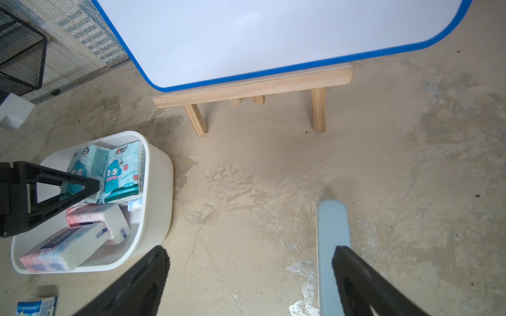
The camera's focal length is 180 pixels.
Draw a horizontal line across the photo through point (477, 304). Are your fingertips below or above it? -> Above.
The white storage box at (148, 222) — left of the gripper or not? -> Yes.
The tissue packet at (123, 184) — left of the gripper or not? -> Yes.
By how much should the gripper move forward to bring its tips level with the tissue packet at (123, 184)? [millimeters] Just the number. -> 134
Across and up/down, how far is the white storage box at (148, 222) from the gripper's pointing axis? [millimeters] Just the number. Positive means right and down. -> [-126, 77]
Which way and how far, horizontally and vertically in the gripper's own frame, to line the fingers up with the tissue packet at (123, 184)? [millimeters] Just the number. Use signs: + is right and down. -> [-172, 51]
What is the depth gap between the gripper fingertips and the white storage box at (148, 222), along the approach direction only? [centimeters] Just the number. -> 9.8
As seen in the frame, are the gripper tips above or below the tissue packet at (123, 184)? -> Below.
